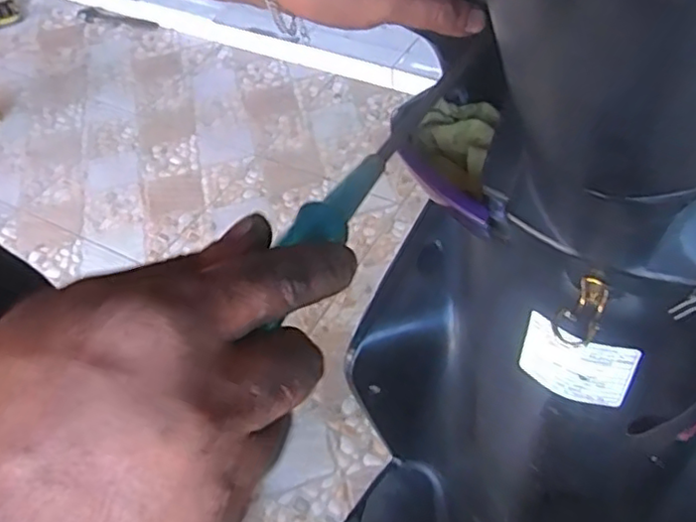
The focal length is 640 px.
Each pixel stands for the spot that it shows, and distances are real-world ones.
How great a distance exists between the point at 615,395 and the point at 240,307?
351 millimetres

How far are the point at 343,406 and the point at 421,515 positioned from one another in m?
0.406

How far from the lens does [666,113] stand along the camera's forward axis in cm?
18.2

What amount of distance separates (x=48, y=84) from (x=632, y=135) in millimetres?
2077

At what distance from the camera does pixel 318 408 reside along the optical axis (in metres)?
1.158

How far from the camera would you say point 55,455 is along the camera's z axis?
160 mm

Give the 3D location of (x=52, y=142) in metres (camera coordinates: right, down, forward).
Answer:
(-0.797, -0.320, 1.774)

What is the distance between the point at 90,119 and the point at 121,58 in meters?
0.306

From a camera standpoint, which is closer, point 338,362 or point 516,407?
point 516,407

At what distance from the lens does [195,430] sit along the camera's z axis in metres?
0.163

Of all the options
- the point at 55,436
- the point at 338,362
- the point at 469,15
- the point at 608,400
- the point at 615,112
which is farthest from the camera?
the point at 338,362

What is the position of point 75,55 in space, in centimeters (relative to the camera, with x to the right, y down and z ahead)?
(-85.2, -64.7, 206.0)

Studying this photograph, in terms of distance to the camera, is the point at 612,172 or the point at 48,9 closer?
the point at 612,172

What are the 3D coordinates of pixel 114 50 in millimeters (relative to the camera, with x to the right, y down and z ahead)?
(-730, -662, 2050)

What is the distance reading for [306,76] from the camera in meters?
1.856

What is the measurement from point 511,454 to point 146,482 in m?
0.434

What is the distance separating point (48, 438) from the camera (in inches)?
6.30

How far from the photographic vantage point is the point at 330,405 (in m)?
1.157

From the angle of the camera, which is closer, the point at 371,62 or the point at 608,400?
the point at 608,400

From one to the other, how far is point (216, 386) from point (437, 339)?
51.8 centimetres

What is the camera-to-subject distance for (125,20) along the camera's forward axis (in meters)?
2.129

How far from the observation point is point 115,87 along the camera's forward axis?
1.915 m

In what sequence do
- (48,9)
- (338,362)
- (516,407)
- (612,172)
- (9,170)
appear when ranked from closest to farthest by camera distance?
1. (612,172)
2. (516,407)
3. (338,362)
4. (9,170)
5. (48,9)
